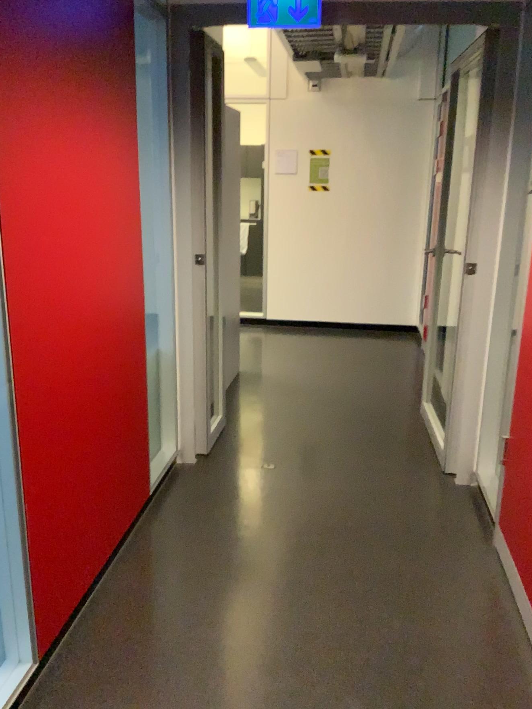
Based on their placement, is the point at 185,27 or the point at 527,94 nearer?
the point at 527,94

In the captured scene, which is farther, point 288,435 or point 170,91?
point 288,435

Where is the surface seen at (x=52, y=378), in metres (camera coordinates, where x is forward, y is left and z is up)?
(1.89, 0.62, -0.07)

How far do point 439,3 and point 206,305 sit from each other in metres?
1.75

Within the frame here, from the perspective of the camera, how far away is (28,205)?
1.70m

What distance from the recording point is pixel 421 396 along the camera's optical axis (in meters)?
4.14

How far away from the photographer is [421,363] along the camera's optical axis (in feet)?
14.0

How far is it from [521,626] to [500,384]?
3.34 ft

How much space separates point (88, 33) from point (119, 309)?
3.05 feet

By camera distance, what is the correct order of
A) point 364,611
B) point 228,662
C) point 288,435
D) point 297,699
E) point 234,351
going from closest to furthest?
point 297,699 → point 228,662 → point 364,611 → point 288,435 → point 234,351

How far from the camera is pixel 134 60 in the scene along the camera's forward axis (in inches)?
102

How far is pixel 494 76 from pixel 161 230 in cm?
161

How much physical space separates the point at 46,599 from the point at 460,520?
5.87 feet

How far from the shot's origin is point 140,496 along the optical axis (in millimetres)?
2818

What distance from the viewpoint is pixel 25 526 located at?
181 centimetres

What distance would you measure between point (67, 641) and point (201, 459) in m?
1.42

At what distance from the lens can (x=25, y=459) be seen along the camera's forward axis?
1773 mm

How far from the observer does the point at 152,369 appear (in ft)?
9.33

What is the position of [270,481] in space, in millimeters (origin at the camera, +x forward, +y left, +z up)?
(3238, -22, -632)

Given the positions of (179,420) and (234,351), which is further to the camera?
(234,351)

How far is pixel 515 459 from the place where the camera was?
2.41 meters

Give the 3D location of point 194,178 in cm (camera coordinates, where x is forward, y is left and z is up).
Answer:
(311, 34, 85)

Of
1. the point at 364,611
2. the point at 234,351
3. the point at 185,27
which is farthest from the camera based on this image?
the point at 234,351
